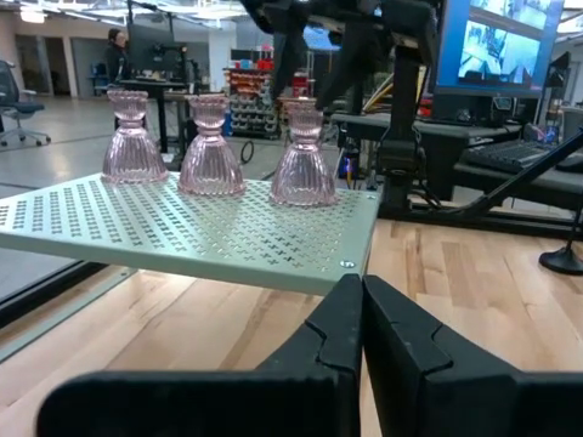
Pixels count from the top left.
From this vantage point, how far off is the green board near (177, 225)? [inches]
12 in
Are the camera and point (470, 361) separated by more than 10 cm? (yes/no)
no
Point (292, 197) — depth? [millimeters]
368 mm
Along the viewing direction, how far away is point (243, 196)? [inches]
15 in
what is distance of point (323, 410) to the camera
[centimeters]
4 cm
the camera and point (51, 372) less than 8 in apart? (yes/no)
no
